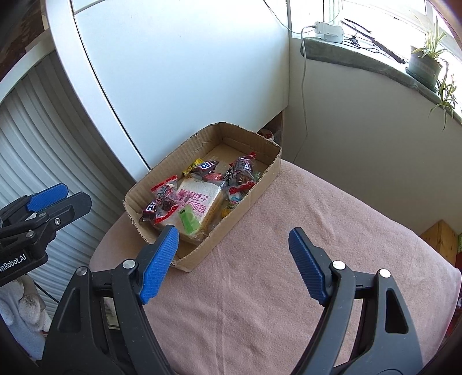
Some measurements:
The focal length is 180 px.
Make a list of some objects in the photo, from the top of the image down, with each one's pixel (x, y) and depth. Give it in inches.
- cardboard box: [224, 142], 16.0 in
- red snack package: [211, 176], 12.5 in
- red snack package: [240, 177], 11.9 in
- packaged bread: [205, 199], 10.6 in
- red snack package: [167, 201], 10.1 in

